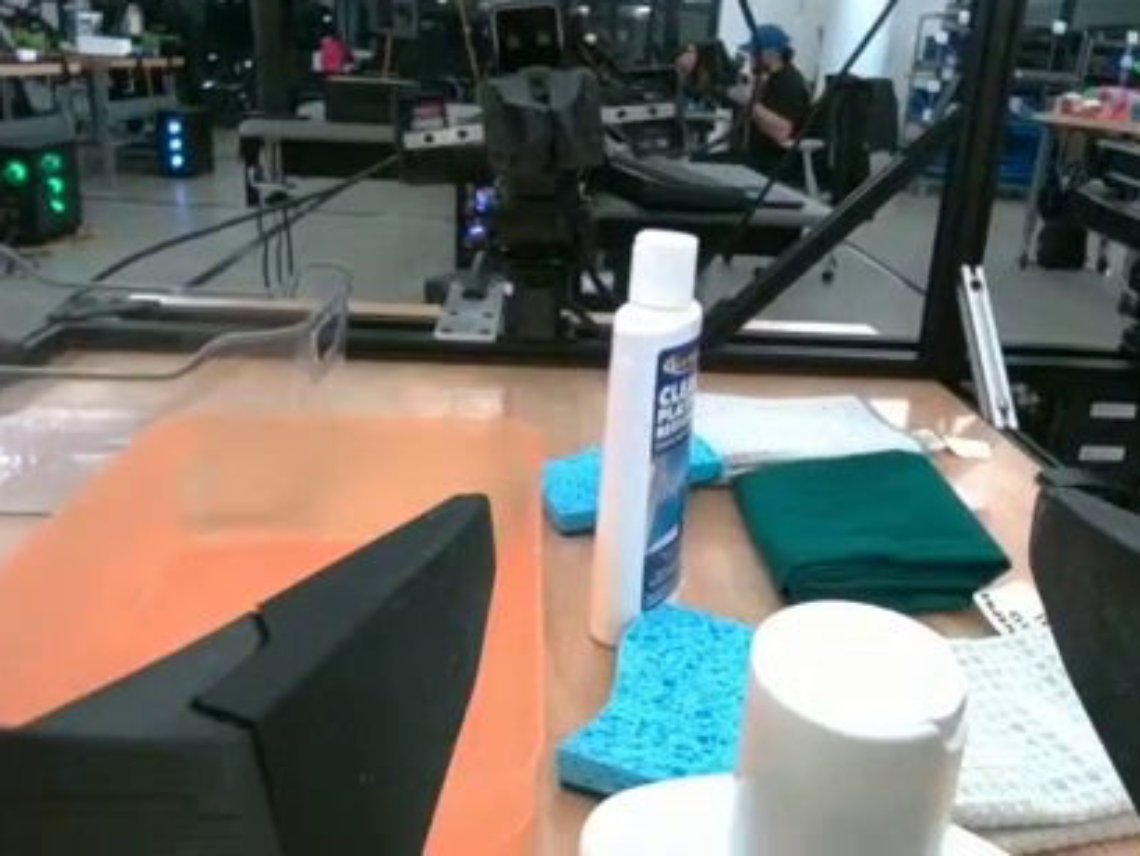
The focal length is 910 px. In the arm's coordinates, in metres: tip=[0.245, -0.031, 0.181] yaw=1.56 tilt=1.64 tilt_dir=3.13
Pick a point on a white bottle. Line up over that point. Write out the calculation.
White bottle: at (848, 692)
Spot straight below the gripper: (745, 634)
Error right in the image ~ 0.011 m
Error up in the image ~ -0.010 m
Image right, in the arm's axes = (cos(yaw), sin(yaw)) = (cos(1.56), sin(1.56)) = (0.011, 1.000)
Image up, in the arm's axes = (-sin(yaw), cos(yaw)) = (-1.000, 0.011)
Move = error right * image right + error up * image up = 0.011 * (0.011, 1.000) + (-0.010) * (-1.000, 0.011) = (0.010, 0.011) m
Goal = tip + move = (0.245, -0.031) + (0.010, 0.011) = (0.255, -0.020) m
Length of the move = sqrt(0.010**2 + 0.011**2) = 0.015 m
Lined up before moving (within 0.02 m)? 0.015 < 0.02, so yes
